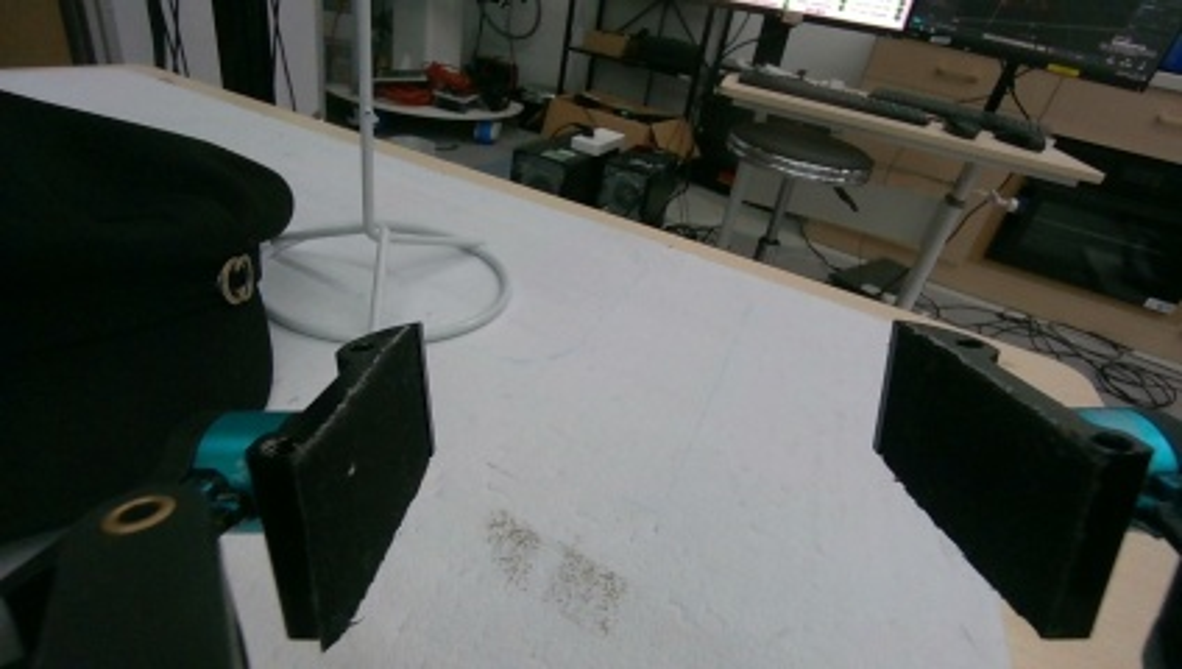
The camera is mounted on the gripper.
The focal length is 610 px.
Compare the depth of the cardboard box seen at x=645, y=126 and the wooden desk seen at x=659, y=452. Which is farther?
cardboard box

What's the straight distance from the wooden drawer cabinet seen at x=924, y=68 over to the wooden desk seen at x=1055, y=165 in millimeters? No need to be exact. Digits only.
1068

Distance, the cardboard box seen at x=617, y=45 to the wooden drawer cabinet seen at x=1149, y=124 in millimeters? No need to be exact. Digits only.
2074

